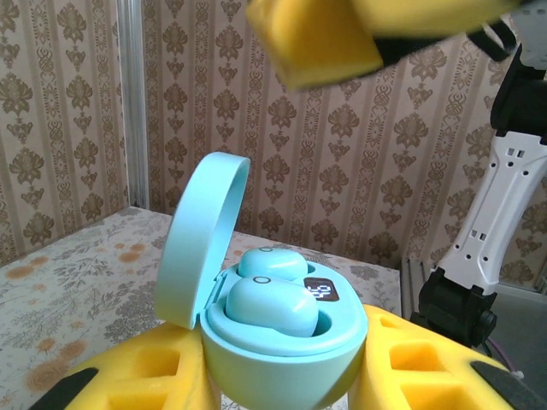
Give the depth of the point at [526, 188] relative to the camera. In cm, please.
About 37.5 cm.
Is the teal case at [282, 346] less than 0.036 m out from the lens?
No.
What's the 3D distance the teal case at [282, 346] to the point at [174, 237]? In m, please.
About 0.029 m.
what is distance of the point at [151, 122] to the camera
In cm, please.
About 88.2 cm.
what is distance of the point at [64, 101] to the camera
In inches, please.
About 27.4 in.
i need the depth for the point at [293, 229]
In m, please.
About 0.849 m.
